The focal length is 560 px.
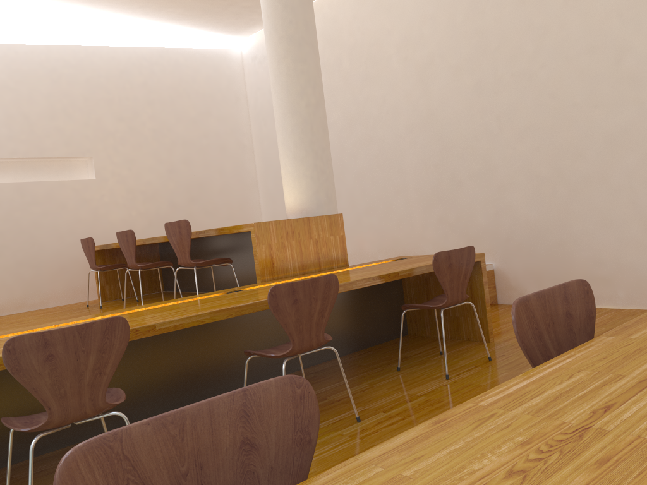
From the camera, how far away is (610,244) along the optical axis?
4.35m

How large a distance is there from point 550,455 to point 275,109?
413cm

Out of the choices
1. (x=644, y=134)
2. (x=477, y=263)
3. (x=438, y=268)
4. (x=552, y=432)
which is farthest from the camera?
(x=644, y=134)

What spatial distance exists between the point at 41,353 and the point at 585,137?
4.13 m

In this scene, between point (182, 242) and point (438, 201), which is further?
point (438, 201)

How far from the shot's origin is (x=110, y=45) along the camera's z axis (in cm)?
681

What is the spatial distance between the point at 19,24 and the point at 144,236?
2.69 metres

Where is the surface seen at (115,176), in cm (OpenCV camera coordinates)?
(-247, -78, 664)

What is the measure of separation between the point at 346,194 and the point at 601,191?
2914mm

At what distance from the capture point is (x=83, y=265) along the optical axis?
20.9 feet

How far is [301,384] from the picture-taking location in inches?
34.4

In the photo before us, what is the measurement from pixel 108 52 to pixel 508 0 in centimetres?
456

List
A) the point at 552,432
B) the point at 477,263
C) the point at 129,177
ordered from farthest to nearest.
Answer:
the point at 129,177, the point at 477,263, the point at 552,432

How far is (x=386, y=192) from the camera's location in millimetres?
6066

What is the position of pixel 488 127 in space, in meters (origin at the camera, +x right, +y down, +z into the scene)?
(1.49, -1.03, 5.04)

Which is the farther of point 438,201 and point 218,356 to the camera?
point 438,201

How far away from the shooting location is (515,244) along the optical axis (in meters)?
4.96

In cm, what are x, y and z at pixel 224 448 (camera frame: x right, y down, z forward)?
(-14, 29, 79)

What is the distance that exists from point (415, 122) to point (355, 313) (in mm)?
2514

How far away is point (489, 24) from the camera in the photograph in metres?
4.92

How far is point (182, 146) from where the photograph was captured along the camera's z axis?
23.7 feet

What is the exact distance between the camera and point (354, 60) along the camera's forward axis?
622 cm

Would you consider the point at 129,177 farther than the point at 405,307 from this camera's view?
Yes
